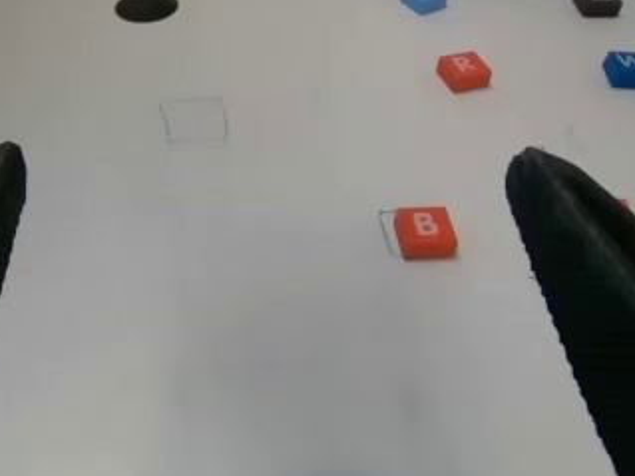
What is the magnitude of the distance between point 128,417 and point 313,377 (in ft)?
0.314

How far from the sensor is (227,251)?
38.8 cm

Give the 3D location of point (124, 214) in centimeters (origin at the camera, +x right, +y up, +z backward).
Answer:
(-12.4, 1.5, -40.0)

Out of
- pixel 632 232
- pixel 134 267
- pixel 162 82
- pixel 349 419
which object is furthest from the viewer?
pixel 162 82

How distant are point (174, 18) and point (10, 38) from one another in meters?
0.146

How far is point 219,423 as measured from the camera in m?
0.317

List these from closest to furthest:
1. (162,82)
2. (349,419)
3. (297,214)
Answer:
(349,419) → (297,214) → (162,82)

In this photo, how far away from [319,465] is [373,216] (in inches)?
6.47

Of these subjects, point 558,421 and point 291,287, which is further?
point 291,287

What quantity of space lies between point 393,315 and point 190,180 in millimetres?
159

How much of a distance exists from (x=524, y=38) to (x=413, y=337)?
32.5 cm

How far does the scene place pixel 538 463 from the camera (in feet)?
1.067

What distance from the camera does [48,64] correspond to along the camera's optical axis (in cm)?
49.9

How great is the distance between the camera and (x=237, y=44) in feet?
1.751

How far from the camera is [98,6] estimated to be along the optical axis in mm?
560

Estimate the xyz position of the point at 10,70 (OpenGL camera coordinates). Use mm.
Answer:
(-252, 137, -488)

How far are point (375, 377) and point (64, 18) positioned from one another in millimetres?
422

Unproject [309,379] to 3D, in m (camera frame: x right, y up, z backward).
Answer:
(-0.006, -0.072, -0.339)

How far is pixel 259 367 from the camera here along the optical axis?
340mm

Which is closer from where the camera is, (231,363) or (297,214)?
(231,363)

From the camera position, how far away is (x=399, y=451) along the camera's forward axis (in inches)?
12.61

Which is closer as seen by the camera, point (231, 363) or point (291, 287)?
point (231, 363)

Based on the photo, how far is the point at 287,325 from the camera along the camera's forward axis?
14.11 inches
